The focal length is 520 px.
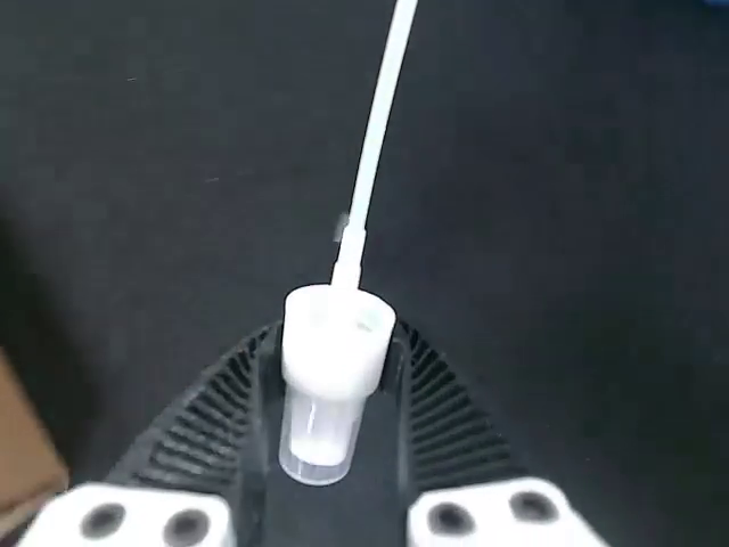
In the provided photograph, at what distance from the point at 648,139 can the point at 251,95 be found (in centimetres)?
14.5

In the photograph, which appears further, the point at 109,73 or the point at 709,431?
the point at 109,73

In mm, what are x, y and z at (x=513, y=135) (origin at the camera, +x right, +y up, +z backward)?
(56, 48, -186)

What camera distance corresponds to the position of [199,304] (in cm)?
19.9

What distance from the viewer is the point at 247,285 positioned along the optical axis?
0.197 meters

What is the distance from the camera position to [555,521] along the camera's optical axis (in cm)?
7.5

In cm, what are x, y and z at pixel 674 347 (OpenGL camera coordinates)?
(10.7, -2.7, -17.5)

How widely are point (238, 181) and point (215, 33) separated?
0.196 feet

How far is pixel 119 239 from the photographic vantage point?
0.205 metres

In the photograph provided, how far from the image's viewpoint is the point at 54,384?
0.206 meters

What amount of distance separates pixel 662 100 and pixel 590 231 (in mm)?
51

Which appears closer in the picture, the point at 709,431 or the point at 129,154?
the point at 709,431

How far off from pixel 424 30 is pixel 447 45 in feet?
0.034

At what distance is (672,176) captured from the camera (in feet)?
0.583

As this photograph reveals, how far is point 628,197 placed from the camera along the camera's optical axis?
7.07 inches

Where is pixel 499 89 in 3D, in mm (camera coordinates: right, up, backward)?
(51, 65, -187)

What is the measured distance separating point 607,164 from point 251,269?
134 millimetres

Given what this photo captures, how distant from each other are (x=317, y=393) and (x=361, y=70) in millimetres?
130

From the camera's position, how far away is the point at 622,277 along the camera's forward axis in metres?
0.179

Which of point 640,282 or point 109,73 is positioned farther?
point 109,73

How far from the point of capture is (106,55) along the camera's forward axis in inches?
8.25
